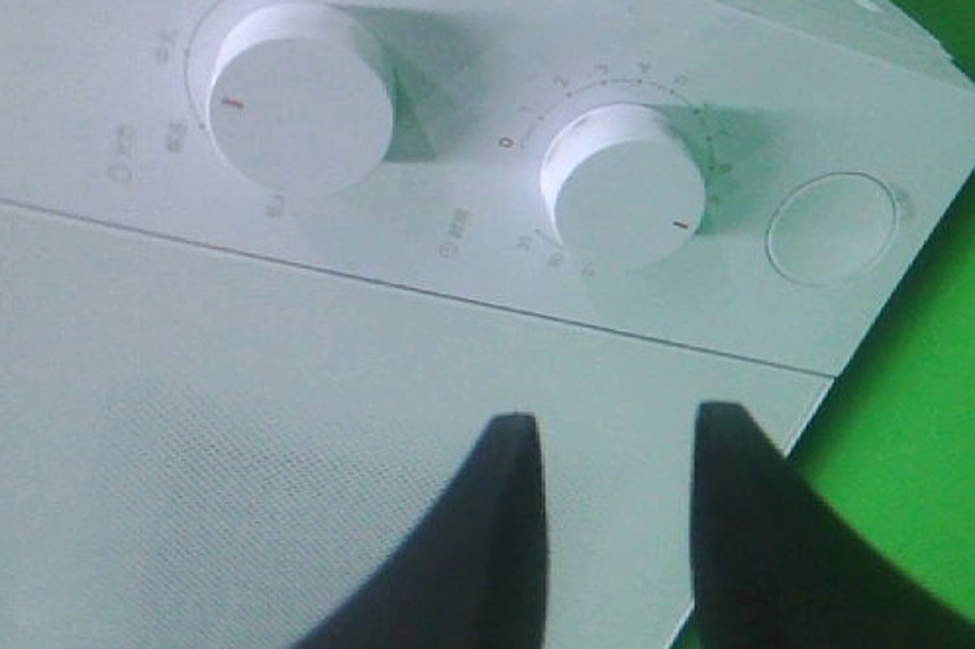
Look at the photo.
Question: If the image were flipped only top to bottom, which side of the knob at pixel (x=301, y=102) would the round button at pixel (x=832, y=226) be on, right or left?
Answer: Right

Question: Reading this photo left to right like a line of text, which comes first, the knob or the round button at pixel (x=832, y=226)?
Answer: The knob

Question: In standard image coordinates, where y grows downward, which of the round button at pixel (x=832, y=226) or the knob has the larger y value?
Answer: The round button

